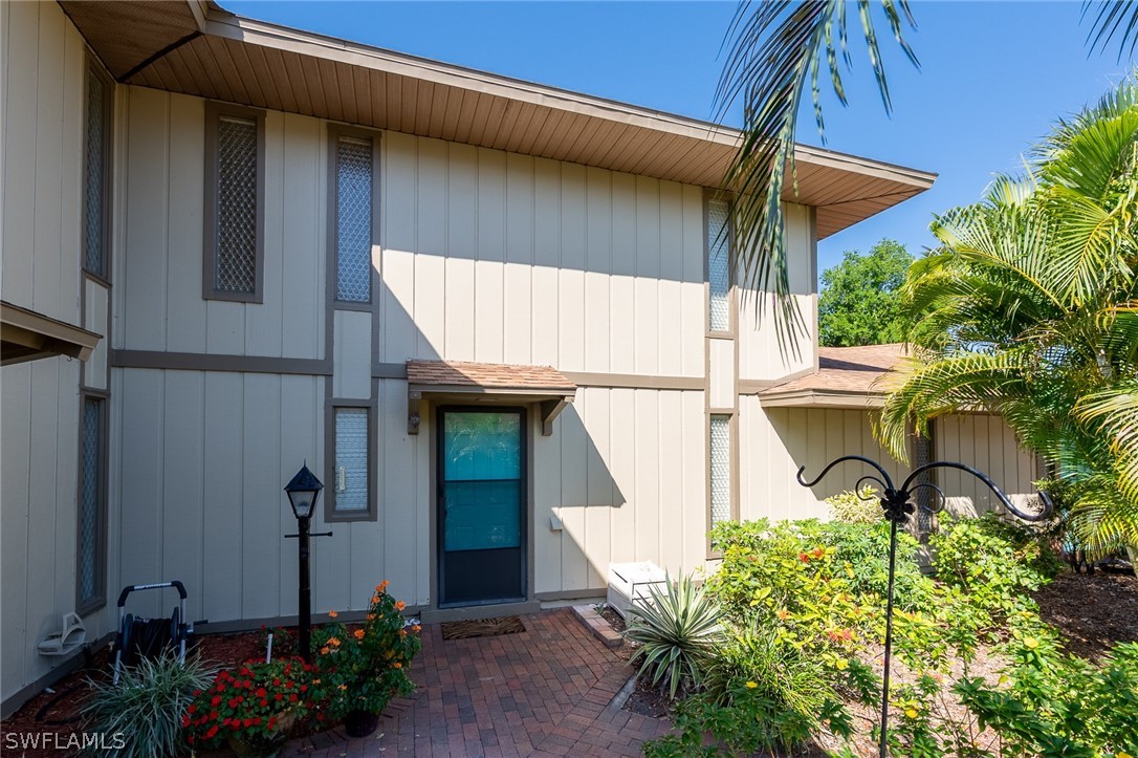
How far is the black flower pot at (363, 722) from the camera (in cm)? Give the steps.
Opposite edges: (343, 723), (378, 723)
Real size: about 22.3 cm
Size in pixels = 378 - 343 = 35 px
Focal length: about 580 px
Depth = focal length * real size / size in pixels = 580 * 22.3 / 35 = 369.5 cm
